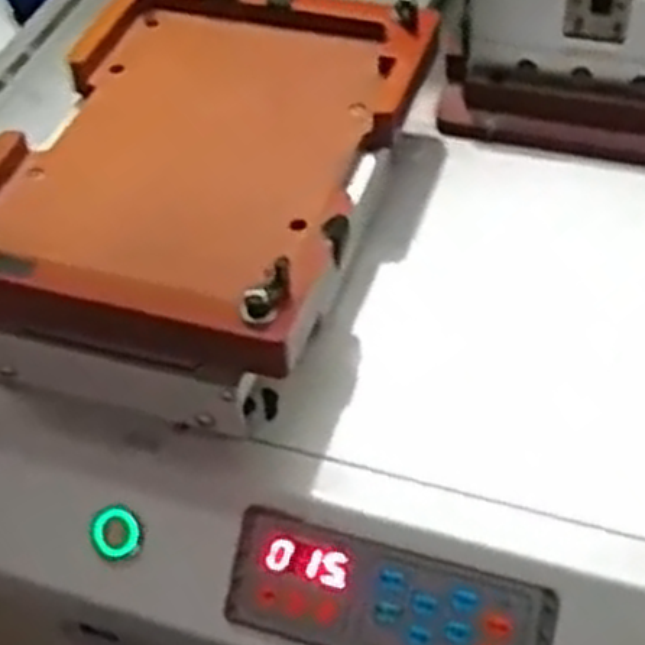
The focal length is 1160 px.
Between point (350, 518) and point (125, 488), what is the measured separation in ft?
0.29

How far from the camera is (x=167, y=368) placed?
443 millimetres

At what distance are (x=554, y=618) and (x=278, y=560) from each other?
0.10m

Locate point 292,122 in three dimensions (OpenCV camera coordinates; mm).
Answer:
(-14, -92, 525)

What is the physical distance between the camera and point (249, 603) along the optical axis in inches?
17.16

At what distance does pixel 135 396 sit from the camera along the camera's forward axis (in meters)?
0.46

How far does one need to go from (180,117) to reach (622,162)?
213 millimetres

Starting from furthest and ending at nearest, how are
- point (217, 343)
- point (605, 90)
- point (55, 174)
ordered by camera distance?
point (605, 90) > point (55, 174) > point (217, 343)

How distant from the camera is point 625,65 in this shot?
550 mm

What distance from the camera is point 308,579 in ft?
1.42

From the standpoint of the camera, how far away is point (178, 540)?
451mm

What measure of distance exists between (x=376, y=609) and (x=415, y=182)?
219 mm

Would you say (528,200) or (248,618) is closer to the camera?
(248,618)

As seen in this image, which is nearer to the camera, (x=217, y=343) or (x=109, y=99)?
(x=217, y=343)

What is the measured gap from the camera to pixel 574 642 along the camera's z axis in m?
0.41

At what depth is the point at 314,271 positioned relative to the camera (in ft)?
1.41

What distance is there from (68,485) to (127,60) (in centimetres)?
21.2

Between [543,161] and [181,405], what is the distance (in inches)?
8.94

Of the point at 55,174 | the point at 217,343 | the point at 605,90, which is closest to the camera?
the point at 217,343

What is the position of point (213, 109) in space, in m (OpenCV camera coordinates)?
(-0.050, -0.098, 0.522)

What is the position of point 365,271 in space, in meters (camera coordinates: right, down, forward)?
(0.019, -0.023, 0.510)

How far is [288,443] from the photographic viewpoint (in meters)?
0.45

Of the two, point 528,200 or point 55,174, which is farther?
point 528,200
